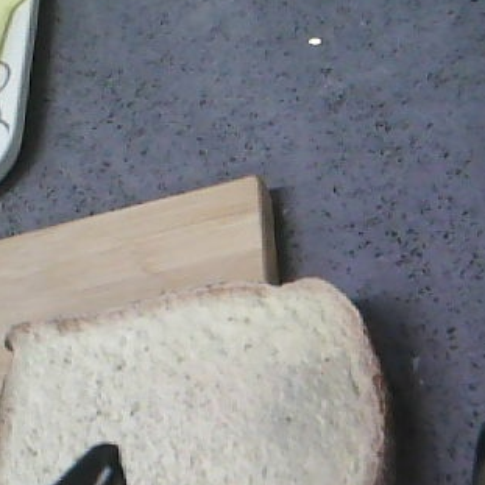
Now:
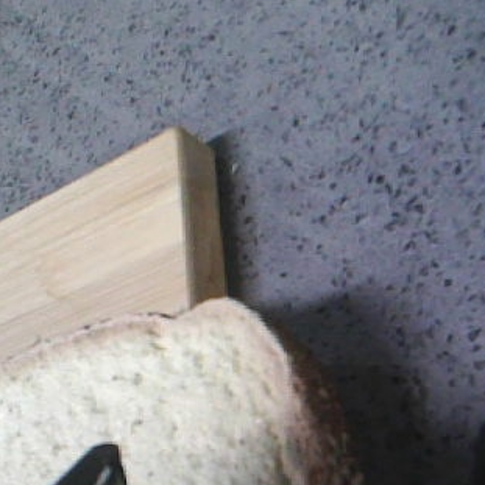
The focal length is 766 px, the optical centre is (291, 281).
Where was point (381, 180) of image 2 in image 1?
[394, 234]
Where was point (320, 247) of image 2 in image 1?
[349, 269]
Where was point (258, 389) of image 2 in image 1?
[337, 331]
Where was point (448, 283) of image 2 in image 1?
[436, 300]
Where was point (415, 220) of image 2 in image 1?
[416, 261]
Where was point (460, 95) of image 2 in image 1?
[450, 194]
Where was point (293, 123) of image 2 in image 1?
[333, 190]
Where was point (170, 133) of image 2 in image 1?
[252, 178]
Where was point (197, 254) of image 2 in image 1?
[268, 259]
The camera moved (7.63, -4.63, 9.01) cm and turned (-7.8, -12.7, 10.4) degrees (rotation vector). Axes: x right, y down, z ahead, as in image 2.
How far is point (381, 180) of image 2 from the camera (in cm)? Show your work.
In image 1: (394, 234)
Lens distortion: small
Corrected for the turn = (394, 234) rotated by (7.8, 12.7, -10.4) degrees = (557, 87)
Shift in x = 557 - 381 = 176 px
Pixels from centre = 557 - 291 = 266 px
Depth = (focal length * move right - pixels from centre * move ahead) / shift = (766 * 7.63 - 266 * 9.01) / 176 = (5844.58 - 2396.66) / 176 = 3447.92 / 176 = 19.6 cm
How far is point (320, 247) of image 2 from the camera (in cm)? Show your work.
In image 1: (349, 269)
Lens distortion: small
Corrected for the turn = (349, 269) rotated by (7.8, 12.7, -10.4) degrees = (514, 134)
Shift in x = 514 - 320 = 194 px
Pixels from centre = 514 - 291 = 223 px
Depth = (focal length * move right - pixels from centre * move ahead) / shift = (766 * 7.63 - 223 * 9.01) / 194 = (5844.58 - 2009.23) / 194 = 3835.35 / 194 = 19.8 cm
